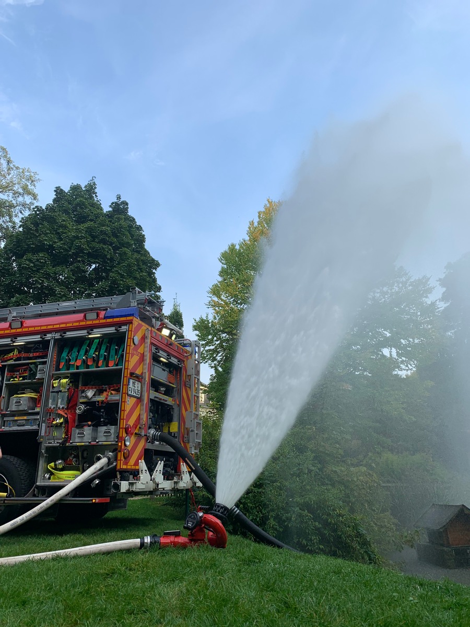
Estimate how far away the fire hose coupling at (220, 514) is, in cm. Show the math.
Edges: (209, 509), (227, 523)
Actual size ≈ 26.3 cm
Size in pixels = √((227 - 209)² + (523 - 509)²) = 23 px
Focal length ≈ 460 px
Depth = focal length × actual size / size in pixels = 460 × 26.3 / 23 = 526.0 cm
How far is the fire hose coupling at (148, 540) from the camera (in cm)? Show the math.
Edges: (139, 543), (160, 540)
Actual size ≈ 23.4 cm
Size in pixels = √((160 - 139)² + (543 - 540)²) = 21 px
Depth = focal length × actual size / size in pixels = 460 × 23.4 / 21 = 512.6 cm
